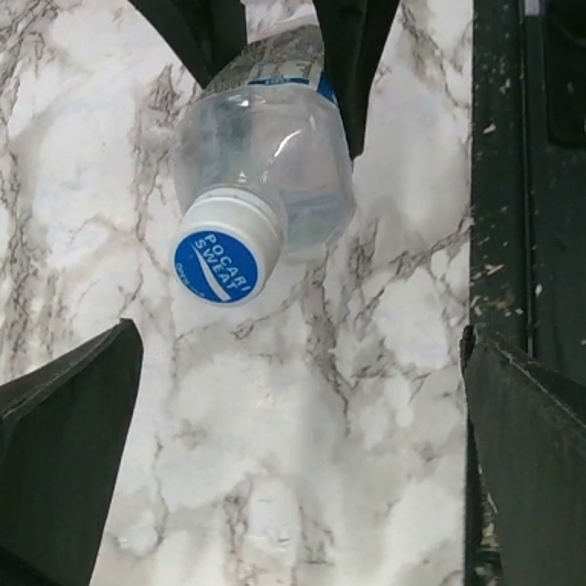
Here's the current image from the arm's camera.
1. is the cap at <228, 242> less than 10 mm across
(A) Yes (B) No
B
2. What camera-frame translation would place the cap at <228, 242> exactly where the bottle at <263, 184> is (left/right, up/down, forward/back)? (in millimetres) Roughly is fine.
8 mm to the right, 19 mm up and 20 mm forward
